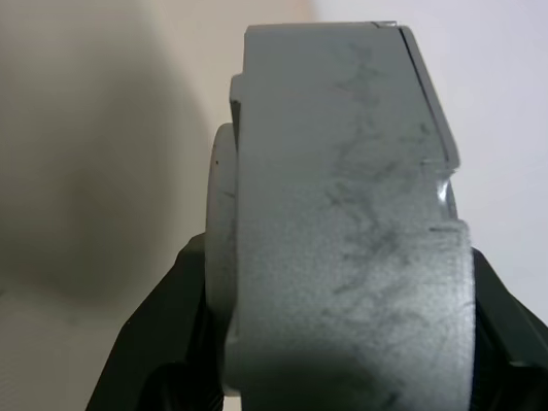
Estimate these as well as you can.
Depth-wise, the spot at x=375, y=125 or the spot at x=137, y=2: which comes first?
The spot at x=375, y=125

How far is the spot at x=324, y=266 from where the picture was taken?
5.6cm

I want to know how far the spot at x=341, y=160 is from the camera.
6.1cm

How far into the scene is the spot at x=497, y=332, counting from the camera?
6.1cm

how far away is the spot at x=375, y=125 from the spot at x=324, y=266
2.4cm

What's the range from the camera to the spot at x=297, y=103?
6.6cm

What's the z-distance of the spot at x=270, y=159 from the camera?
6.1cm

